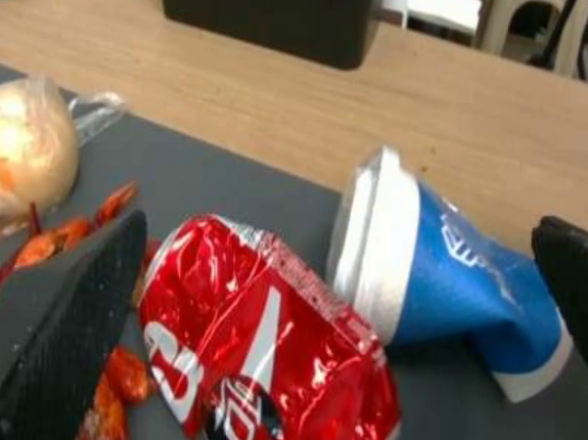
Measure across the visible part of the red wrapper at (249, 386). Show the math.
Real size ≈ 9.5 cm
Opposite edges: (187, 436), (350, 307)
Size in the image = √((350 - 187)² + (436 - 307)²) = 208 px
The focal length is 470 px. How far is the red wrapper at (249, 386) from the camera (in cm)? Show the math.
Distance from the camera = focal length × real size / size in the image = 470 × 9.5 / 208 = 21.5 cm
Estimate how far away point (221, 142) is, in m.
0.390
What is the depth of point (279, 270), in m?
0.234
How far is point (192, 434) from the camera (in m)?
0.232
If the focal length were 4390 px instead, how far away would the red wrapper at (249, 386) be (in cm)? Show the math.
Distance from the camera = focal length × real size / size in the image = 4390 × 9.5 / 208 = 200.5 cm
